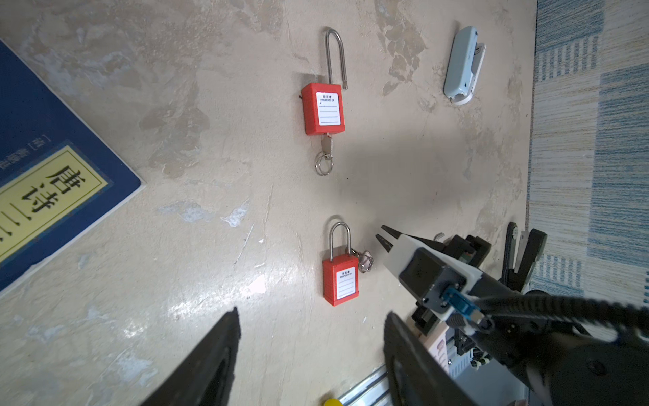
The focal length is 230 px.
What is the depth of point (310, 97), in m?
0.226
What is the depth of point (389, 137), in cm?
31.1
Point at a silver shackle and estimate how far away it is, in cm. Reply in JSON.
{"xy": [339, 223], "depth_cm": 27.4}
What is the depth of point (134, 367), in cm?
18.0
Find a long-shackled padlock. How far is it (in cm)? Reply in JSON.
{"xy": [321, 95], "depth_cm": 22.7}
